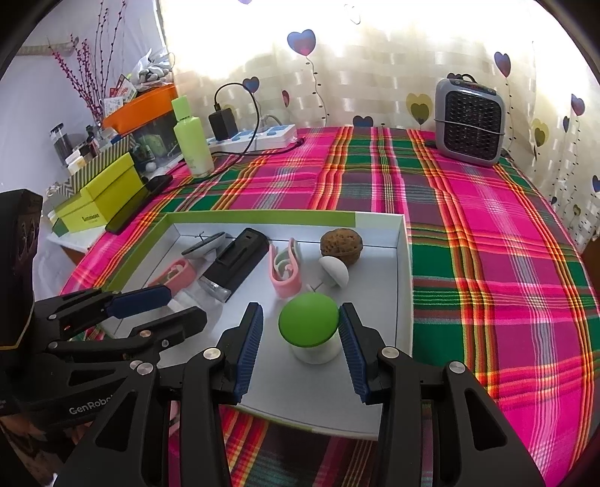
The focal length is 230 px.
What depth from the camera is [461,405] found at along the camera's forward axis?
0.04 meters

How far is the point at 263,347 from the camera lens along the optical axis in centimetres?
14.2

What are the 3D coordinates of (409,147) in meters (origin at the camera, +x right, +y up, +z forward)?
(0.186, 0.175, 0.326)

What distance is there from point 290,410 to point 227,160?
42.0cm

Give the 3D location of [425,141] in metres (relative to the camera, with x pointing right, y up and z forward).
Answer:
(0.232, 0.200, 0.339)

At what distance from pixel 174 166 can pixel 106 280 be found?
364 mm

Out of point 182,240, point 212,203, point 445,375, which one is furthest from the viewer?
point 212,203

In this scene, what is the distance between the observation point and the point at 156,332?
0.359 ft

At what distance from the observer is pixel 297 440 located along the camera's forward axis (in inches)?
3.82

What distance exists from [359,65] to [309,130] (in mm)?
192

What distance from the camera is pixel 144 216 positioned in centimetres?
31.3

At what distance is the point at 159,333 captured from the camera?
0.11 metres

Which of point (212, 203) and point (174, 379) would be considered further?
point (212, 203)

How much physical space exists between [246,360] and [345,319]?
0.162ft

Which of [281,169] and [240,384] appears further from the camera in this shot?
[281,169]

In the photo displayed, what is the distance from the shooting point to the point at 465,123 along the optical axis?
23.0 centimetres

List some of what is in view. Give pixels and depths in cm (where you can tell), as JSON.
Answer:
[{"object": "domed green mushroom", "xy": [308, 324], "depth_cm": 11.5}, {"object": "white tray", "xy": [403, 270]}, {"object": "plaid-covered desk", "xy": [488, 244], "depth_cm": 16.2}]

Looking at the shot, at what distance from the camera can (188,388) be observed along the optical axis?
57mm
